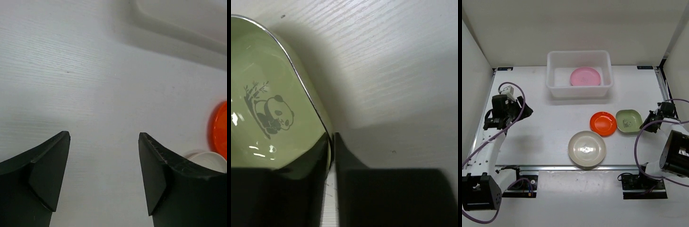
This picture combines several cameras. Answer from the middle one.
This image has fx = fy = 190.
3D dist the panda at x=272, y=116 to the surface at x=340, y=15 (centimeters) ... 10.6
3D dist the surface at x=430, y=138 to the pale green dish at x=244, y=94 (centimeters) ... 16.8
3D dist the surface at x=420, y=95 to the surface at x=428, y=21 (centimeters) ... 4.6
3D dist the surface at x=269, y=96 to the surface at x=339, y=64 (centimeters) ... 7.3
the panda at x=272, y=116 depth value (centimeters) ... 17.3
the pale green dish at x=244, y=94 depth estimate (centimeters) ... 17.3
